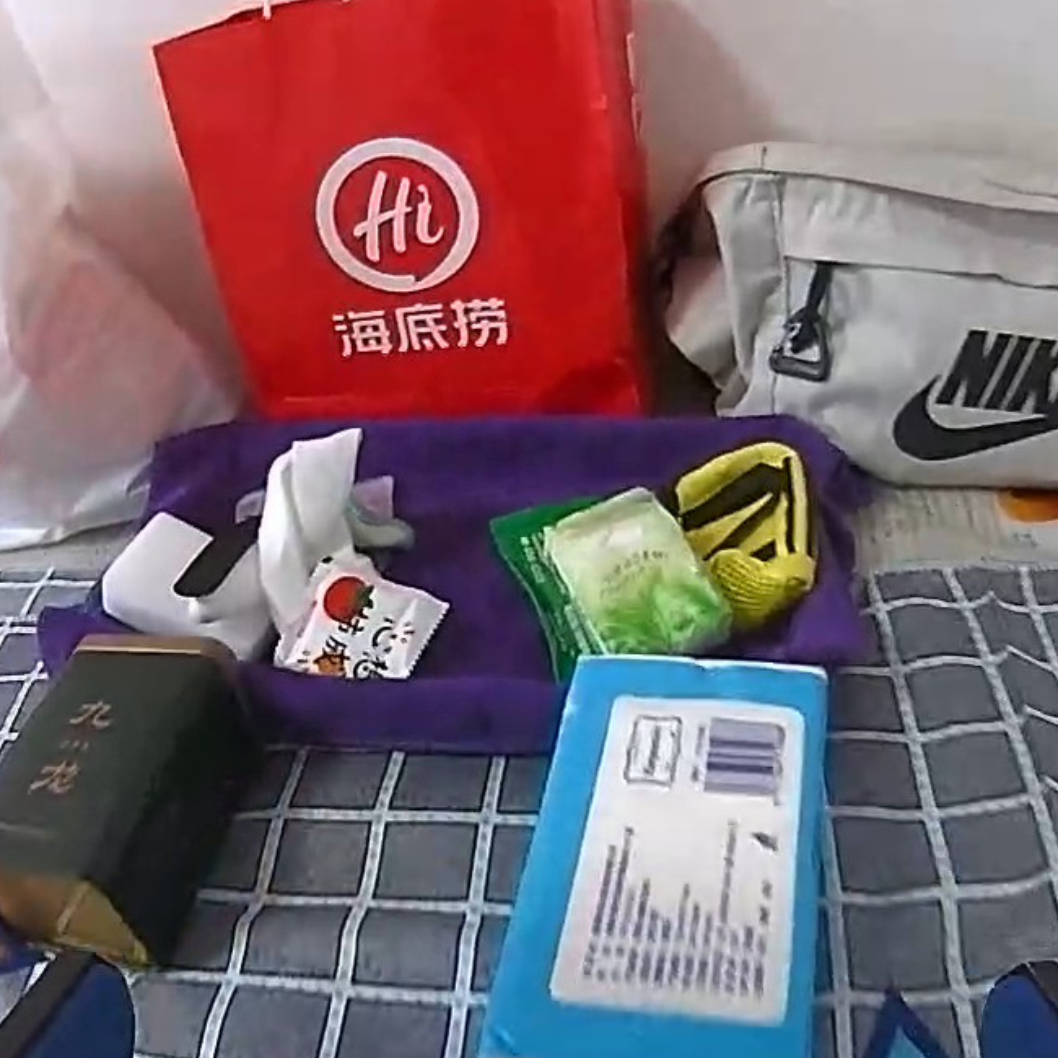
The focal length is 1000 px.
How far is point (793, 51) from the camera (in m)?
0.487
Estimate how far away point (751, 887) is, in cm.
28.1
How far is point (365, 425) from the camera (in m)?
0.546
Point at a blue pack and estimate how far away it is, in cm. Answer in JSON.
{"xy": [671, 889], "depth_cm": 28.3}
